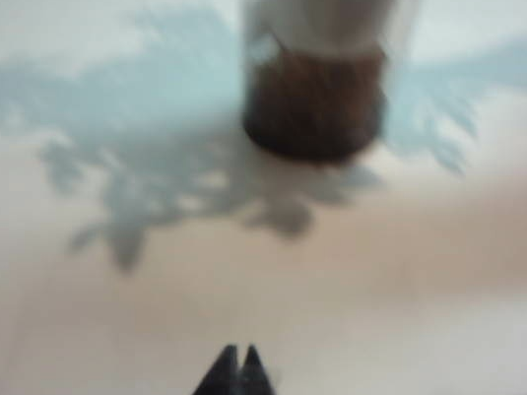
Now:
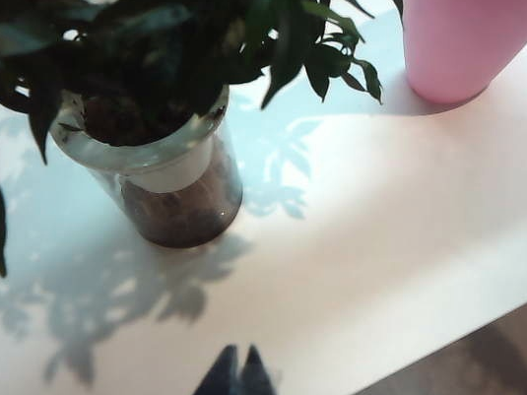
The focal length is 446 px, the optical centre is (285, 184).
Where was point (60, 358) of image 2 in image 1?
[103, 230]
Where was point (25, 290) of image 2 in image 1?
[90, 150]
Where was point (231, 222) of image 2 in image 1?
[361, 149]
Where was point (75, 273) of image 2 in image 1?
[156, 150]
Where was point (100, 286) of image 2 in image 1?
[182, 170]
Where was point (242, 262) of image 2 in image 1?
[368, 197]
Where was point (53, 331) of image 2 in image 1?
[107, 199]
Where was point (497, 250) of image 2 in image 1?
out of view
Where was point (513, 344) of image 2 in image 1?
out of view
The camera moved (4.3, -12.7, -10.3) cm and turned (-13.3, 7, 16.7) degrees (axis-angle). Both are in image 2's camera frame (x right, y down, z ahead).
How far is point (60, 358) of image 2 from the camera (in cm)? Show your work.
In image 1: (103, 230)
Lens distortion: small
Corrected for the turn = (103, 230) rotated by (13.3, -7, -16.7) degrees = (46, 188)
Shift in y = 188 - 358 = -170 px
Pixels from centre = 188 - 184 = 4 px
Depth = (focal length · move down - pixels from centre · move ahead) / shift = (446 · (-12.7) - 4 · (-10.3)) / (-170) = (-5664.2 - (-41.2)) / (-170) = -5623 / (-170) = 33.1 cm
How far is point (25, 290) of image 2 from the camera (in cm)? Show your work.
In image 1: (90, 150)
Lens distortion: small
Corrected for the turn = (90, 150) rotated by (13.3, -7, -16.7) degrees = (-4, 111)
Shift in y = 111 - 290 = -179 px
Pixels from centre = 111 - 184 = -73 px
Depth = (focal length · move down - pixels from centre · move ahead) / shift = (446 · (-12.7) - (-73) · (-10.3)) / (-179) = (-5664.2 - 751.9) / (-179) = -6416.1 / (-179) = 35.8 cm
